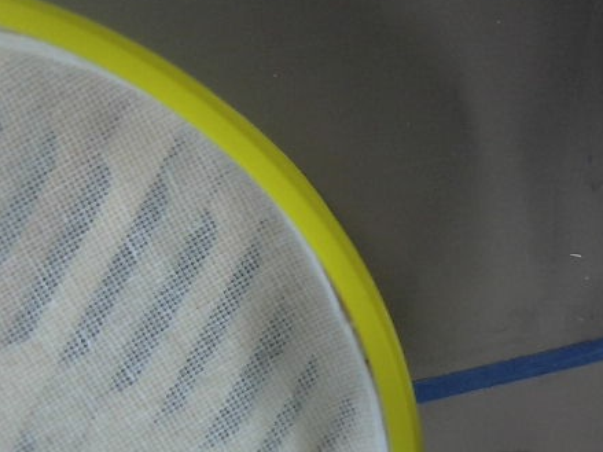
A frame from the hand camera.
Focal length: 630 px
pixel (36, 342) depth:
0.171 m.
pixel (265, 100) depth:
0.239 m.
pixel (334, 124) depth:
0.240 m.
pixel (232, 30) depth:
0.236 m.
